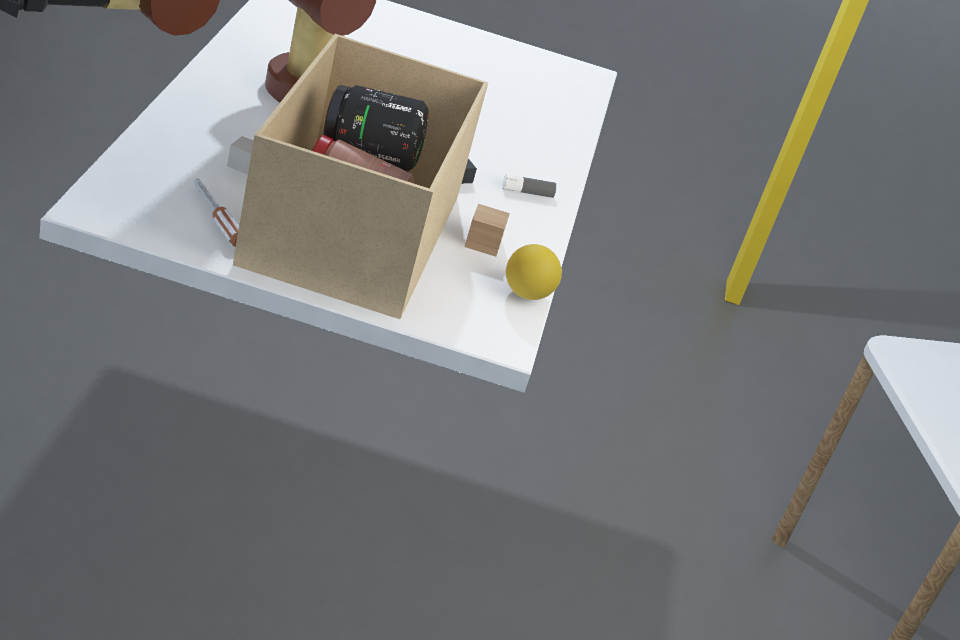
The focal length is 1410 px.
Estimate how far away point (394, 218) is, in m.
1.515
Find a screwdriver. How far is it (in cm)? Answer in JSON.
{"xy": [220, 214], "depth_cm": 163.4}
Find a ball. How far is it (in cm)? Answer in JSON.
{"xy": [533, 272], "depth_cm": 163.5}
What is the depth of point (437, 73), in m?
1.738
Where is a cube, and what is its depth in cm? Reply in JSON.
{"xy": [240, 154], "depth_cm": 174.4}
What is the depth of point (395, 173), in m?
1.609
